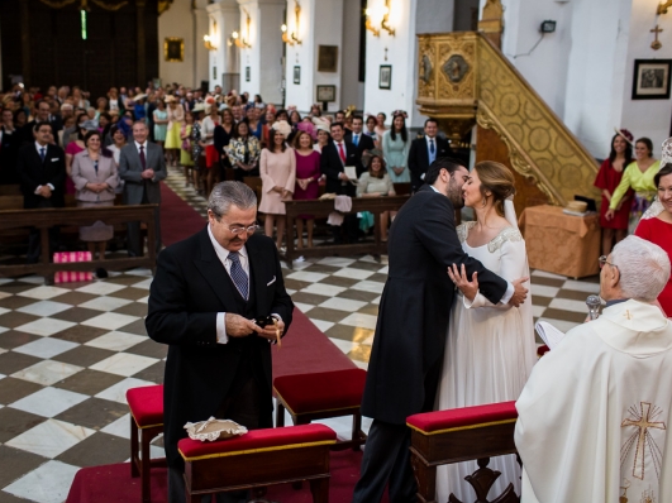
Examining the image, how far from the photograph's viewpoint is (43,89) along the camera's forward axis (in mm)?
29295

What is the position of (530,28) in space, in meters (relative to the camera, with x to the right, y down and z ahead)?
(2.89, -3.31, 12.00)

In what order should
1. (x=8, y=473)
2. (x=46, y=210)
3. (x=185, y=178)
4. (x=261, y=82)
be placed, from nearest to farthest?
(x=8, y=473) → (x=46, y=210) → (x=185, y=178) → (x=261, y=82)

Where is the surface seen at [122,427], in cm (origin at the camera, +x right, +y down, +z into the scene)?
(-141, 116, 534)

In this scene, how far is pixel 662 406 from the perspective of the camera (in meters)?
2.83

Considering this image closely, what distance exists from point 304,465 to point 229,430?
1.16 feet

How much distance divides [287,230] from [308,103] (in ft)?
31.0

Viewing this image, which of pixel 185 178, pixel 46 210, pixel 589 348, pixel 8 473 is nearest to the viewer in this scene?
pixel 589 348

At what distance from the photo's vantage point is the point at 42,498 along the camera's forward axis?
444cm

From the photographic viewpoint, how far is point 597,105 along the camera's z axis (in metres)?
11.0

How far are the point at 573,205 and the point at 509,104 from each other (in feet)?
6.44

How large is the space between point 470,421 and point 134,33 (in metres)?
29.8

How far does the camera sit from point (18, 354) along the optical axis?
6651 mm

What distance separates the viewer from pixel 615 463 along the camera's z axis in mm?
2818

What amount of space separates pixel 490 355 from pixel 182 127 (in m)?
15.0

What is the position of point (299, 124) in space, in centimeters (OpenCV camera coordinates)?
(-67, -231, 1471)

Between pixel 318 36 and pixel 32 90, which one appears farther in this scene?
pixel 32 90

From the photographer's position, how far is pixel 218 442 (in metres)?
3.06

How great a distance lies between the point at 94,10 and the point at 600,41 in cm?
2335

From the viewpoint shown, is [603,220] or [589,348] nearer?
[589,348]

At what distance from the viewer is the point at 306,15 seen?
1829 cm

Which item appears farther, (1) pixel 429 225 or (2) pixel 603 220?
(2) pixel 603 220

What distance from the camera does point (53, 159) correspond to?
361 inches
